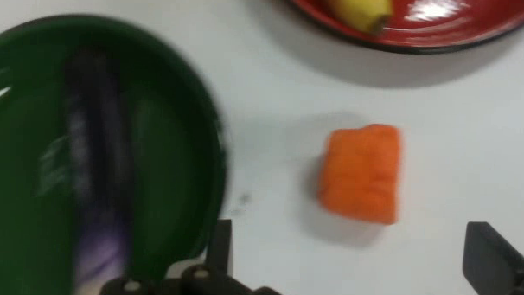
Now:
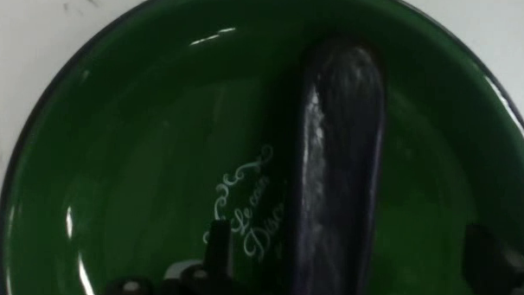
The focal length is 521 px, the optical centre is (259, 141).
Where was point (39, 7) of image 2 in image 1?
out of view
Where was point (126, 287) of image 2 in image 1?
on the gripper
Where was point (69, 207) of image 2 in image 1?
out of view
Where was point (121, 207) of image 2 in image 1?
out of view
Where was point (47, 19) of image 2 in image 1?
out of view
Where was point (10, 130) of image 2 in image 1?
out of view
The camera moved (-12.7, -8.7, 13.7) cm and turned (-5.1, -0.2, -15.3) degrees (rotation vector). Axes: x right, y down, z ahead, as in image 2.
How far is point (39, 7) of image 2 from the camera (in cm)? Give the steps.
Match in image 1: out of view, so can't triangulate
Estimated depth ~ 26.1 cm
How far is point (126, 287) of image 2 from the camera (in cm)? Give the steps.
Match in image 1: it moves with the camera, so can't triangulate
Estimated depth ~ 12.4 cm
